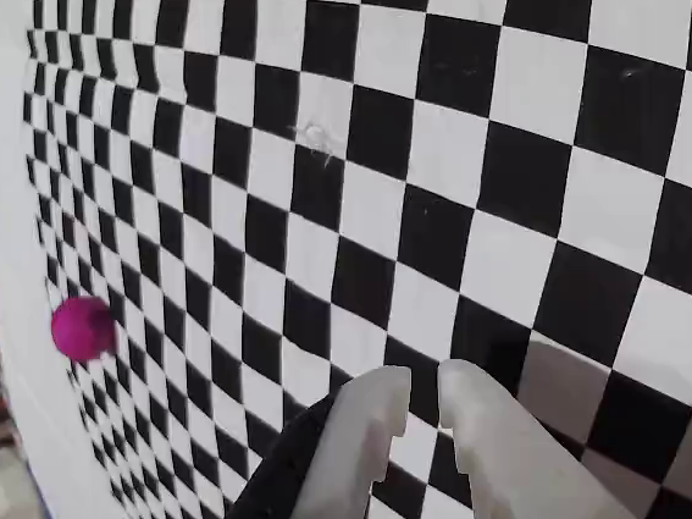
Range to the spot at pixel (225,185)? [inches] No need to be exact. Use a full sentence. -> In camera coordinates, the spot at pixel (225,185) has a depth of 8 inches.
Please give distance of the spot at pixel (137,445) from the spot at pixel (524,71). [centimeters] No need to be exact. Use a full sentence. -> The spot at pixel (524,71) lies at a distance from the spot at pixel (137,445) of about 29 centimeters.
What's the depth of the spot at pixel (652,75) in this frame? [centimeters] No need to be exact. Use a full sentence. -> From where the picture was taken, the spot at pixel (652,75) is about 10 centimeters away.
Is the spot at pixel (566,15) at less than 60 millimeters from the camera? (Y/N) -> N
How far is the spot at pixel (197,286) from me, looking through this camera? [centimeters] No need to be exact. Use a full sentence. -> The spot at pixel (197,286) lies at roughly 24 centimeters from the camera.
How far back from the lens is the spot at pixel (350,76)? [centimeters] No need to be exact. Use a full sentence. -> The distance between the lens and the spot at pixel (350,76) is 16 centimeters.
